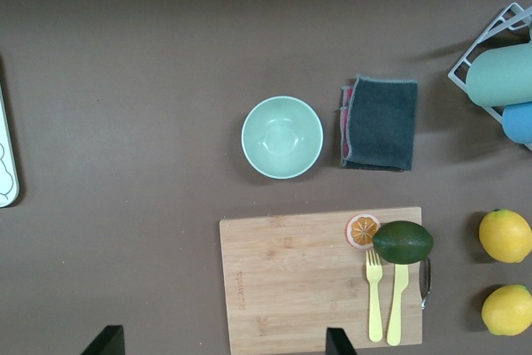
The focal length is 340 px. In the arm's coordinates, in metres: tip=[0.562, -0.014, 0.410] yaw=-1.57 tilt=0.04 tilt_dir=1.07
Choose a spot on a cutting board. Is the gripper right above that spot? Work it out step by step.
Cutting board: pixel (319, 281)
Spot straight below the gripper: (250, 224)
Error right in the image ≈ 0.114 m
Error up in the image ≈ -0.096 m
Image right, in the arm's axes = (cos(yaw), sin(yaw)) = (cos(-1.57), sin(-1.57)) = (0.001, -1.000)
Image up, in the arm's axes = (-sin(yaw), cos(yaw)) = (1.000, 0.001)
Move = error right × image right + error up × image up = 0.114 × (0.001, -1.000) + (-0.096) × (1.000, 0.001) = (-0.096, -0.114) m
New position = tip + move = (0.562, -0.014) + (-0.096, -0.114) = (0.466, -0.128) m
Length of the move = √((-0.096)² + (-0.114)²) = 0.149 m
Lined up (within 0.02 m)? 0.149 ≥ 0.02, so no
